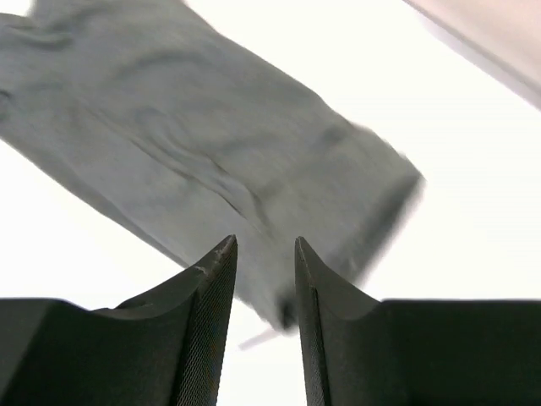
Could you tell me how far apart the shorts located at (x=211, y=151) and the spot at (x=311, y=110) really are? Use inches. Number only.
4.8

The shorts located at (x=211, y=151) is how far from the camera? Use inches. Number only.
14.6

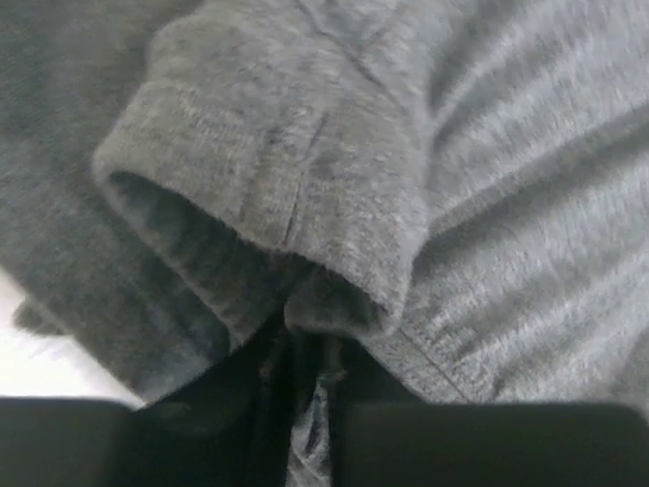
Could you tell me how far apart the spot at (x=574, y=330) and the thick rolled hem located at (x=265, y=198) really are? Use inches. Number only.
4.9

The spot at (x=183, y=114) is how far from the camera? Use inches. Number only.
4.2

